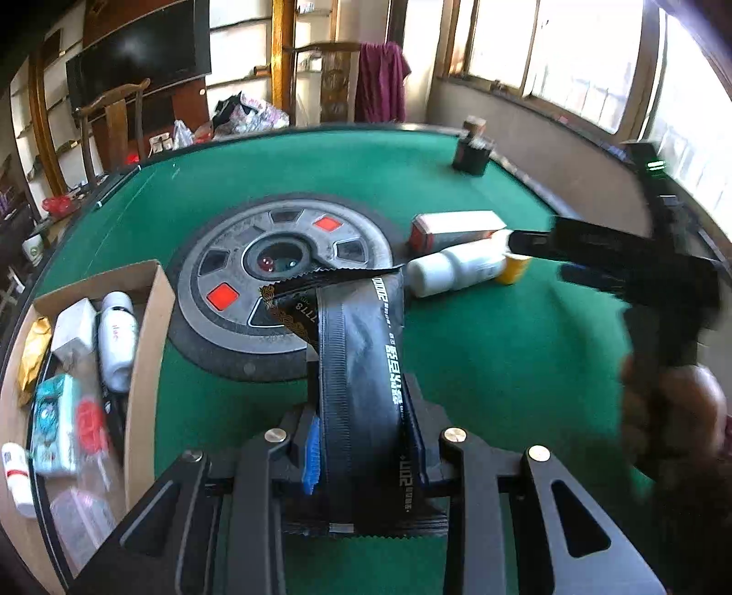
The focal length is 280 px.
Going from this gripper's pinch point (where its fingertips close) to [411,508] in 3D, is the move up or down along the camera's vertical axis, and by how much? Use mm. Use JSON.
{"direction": "down", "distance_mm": 35}

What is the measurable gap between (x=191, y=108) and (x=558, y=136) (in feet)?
7.480

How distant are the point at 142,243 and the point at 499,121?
1600 mm

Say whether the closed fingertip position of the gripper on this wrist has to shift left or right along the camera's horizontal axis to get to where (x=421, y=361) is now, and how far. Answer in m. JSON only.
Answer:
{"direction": "right", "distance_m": 0.038}

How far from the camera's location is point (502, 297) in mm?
226

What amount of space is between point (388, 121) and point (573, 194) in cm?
83.6

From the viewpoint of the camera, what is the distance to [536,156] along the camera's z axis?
3.229 feet

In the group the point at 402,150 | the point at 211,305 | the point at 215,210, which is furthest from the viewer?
the point at 402,150

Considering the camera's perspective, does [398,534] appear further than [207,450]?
No

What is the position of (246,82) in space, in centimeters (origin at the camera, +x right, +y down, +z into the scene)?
(-84.8, -161.8, 139.3)

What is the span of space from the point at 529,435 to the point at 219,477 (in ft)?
0.580

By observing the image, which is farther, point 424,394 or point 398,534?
point 424,394

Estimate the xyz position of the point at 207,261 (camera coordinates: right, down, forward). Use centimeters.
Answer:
(-14.5, -4.3, 22.6)

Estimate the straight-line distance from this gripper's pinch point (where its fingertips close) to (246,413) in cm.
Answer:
7.8

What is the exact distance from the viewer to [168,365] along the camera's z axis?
0.161 m

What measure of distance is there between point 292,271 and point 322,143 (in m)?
0.339

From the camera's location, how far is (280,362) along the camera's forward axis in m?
0.173

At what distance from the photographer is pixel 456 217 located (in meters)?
0.248

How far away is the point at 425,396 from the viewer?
6.54 inches

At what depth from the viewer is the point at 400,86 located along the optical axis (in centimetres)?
87.8

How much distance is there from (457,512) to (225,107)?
1.990 metres

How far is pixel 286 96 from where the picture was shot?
1534 millimetres

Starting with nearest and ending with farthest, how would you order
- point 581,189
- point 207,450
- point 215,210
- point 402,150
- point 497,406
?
point 207,450 < point 497,406 < point 215,210 < point 402,150 < point 581,189

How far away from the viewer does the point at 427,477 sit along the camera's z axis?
0.065 meters

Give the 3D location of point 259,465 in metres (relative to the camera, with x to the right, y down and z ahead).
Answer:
(-0.028, 0.042, 0.063)

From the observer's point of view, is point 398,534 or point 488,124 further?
point 488,124

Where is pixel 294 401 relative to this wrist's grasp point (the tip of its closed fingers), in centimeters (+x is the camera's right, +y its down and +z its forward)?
(-4.2, 2.1, 2.7)
